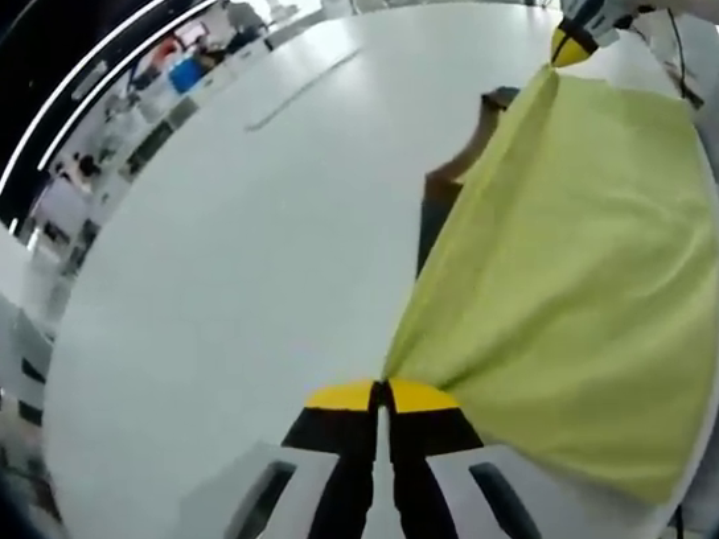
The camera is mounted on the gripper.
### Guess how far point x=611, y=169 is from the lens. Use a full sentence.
The range from the camera to point x=611, y=169 is 0.133 metres.

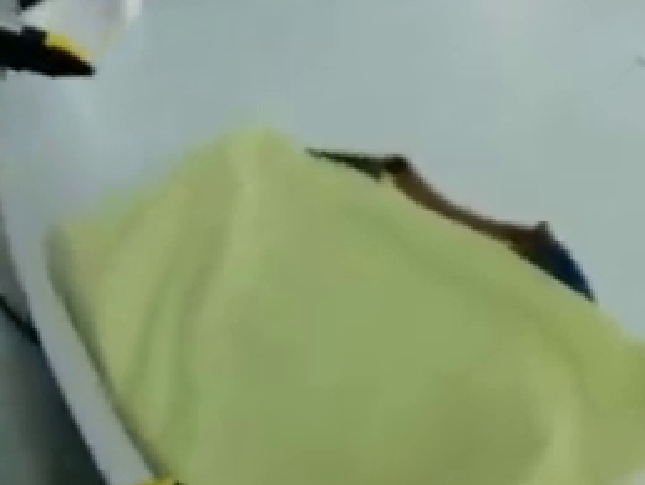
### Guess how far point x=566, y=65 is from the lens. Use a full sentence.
The range from the camera to point x=566, y=65 is 0.463 metres.

